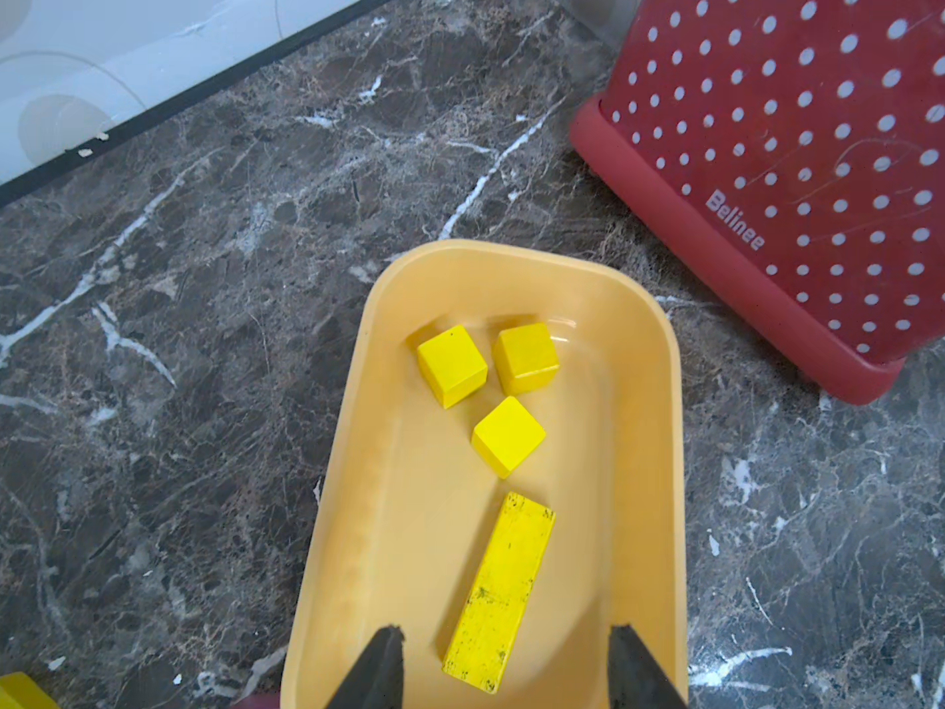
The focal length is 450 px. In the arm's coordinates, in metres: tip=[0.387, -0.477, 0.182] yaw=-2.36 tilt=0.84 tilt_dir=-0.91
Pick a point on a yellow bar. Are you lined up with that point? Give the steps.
Yellow bar: pixel (498, 590)
Where the gripper would land if lowered straight down: (466, 611)
Offset right in the image ≈ 0.016 m
Offset up in the image ≈ 0.009 m
Image right, in the arm's axes = (cos(yaw), sin(yaw)) = (cos(-2.36), sin(-2.36)) = (-0.710, -0.704)
Image up, in the arm's axes = (-sin(yaw), cos(yaw)) = (0.704, -0.710)
Move = offset right × image right + offset up × image up = 0.016 × (-0.710, -0.704) + 0.009 × (0.704, -0.710) = (-0.005, -0.018) m
Goal = tip + move = (0.387, -0.477) + (-0.005, -0.018) = (0.382, -0.495) m
Length of the move = √((-0.005)² + (-0.018)²) = 0.019 m
Lined up (within 0.02 m)? 0.019 < 0.02, so yes
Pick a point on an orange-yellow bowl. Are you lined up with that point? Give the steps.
Orange-yellow bowl: pixel (637, 484)
Where the gripper would land if lowered straight down: (466, 611)
Offset right in the image ≈ 0.092 m
Offset up in the image ≈ 0.059 m
Image right, in the arm's axes = (cos(yaw), sin(yaw)) = (cos(-2.36), sin(-2.36)) = (-0.710, -0.704)
Image up, in the arm's axes = (-sin(yaw), cos(yaw)) = (0.704, -0.710)
Move = offset right × image right + offset up × image up = 0.092 × (-0.710, -0.704) + 0.059 × (0.704, -0.710) = (-0.024, -0.107) m
Goal = tip + move = (0.387, -0.477) + (-0.024, -0.107) = (0.363, -0.584) m
Length of the move = √((-0.024)² + (-0.107)²) = 0.110 m
Lined up (within 0.02 m)? 0.110 ≥ 0.02, so no
